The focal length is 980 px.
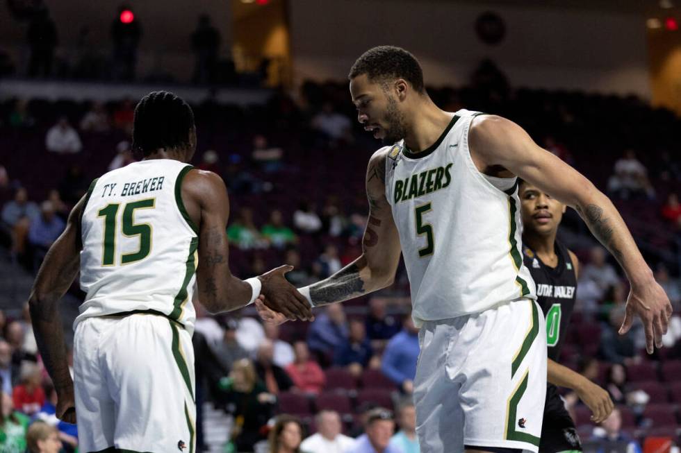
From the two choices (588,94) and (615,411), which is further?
(588,94)

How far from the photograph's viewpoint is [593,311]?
49.7 feet

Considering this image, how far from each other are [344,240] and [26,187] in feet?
17.3

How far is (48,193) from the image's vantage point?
49.8ft

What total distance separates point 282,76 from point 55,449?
17.8 metres

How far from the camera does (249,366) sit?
1021 cm

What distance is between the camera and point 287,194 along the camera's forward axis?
17938mm

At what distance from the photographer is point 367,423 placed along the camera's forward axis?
946 centimetres

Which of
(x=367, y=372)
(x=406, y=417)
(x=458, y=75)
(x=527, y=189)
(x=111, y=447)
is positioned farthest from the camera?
(x=458, y=75)

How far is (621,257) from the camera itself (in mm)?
3912

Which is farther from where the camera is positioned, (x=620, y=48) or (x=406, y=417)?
(x=620, y=48)

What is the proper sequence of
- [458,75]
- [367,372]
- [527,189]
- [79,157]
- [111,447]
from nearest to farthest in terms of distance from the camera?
1. [111,447]
2. [527,189]
3. [367,372]
4. [79,157]
5. [458,75]

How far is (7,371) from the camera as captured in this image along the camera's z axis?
10078mm

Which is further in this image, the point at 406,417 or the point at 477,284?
the point at 406,417

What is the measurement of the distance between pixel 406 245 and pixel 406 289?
10.2 meters

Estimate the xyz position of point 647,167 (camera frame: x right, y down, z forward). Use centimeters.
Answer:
(739, -142, 2350)

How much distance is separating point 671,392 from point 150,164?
36.4 ft

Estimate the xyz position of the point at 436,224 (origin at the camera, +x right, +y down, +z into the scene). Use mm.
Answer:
(414, -9, 4203)

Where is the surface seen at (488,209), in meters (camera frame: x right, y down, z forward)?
(0.63, -0.07, 4.16)

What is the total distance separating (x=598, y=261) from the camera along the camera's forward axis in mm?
16484

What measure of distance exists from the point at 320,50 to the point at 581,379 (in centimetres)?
2238

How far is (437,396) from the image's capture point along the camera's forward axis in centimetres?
417

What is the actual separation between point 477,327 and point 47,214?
10.6 metres
